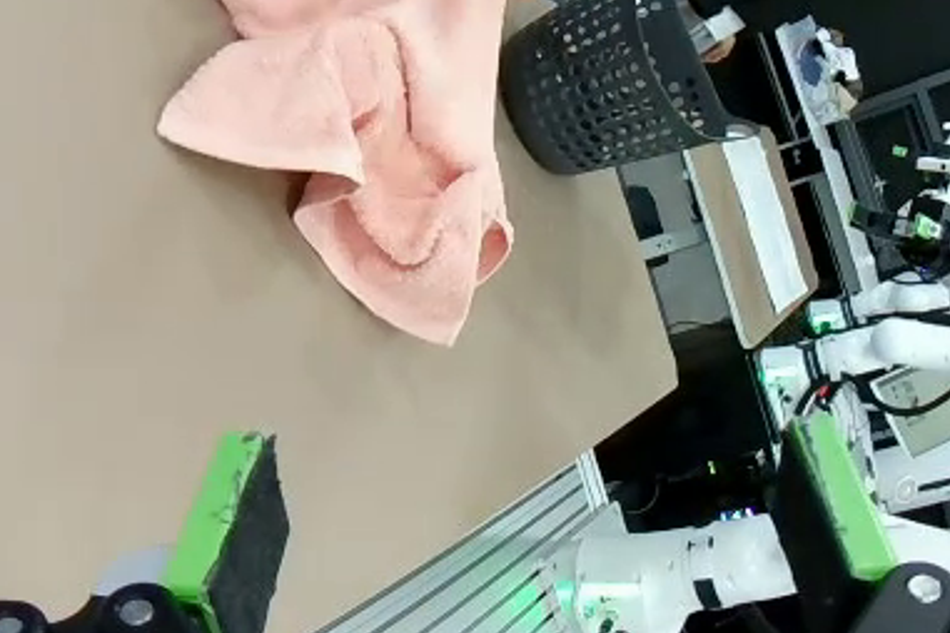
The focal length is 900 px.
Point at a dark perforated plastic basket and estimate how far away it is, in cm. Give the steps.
Location: (604, 83)
Opposite edges: (512, 123), (692, 44)
Size in pixels = √((692 − 512)² + (123 − 44)²) = 197 px
Actual size ≈ 23.4 cm
Depth = focal length × actual size ÷ size in pixels = 900 × 23.4 ÷ 197 = 106.9 cm
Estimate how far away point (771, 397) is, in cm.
213.4
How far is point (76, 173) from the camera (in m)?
0.502
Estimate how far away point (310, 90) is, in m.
0.628
